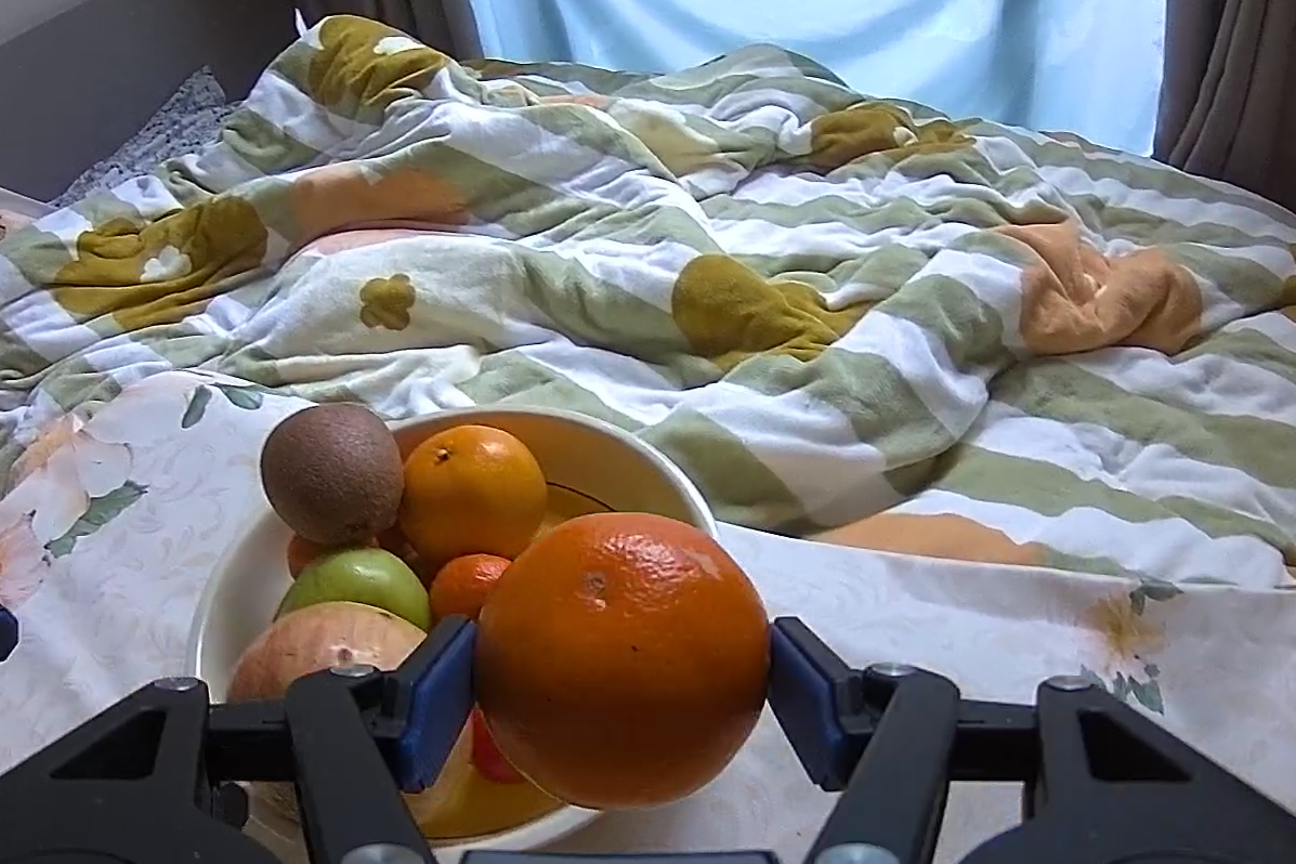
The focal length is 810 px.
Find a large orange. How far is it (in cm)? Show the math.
Location: (619, 666)
Edges: (475, 660), (768, 660)
Apparent span = 768 - 475 = 293 px
True span ≈ 4.5 cm
Distance from the camera = focal length * true span / apparent span = 810 * 4.5 / 293 = 12.4 cm
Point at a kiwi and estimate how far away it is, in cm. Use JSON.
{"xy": [331, 461], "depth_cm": 26.5}
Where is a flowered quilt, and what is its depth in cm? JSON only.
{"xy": [890, 324], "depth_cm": 60.1}
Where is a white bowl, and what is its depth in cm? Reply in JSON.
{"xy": [596, 466], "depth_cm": 31.7}
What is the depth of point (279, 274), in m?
0.865
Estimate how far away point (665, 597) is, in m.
0.119
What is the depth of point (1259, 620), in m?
0.223
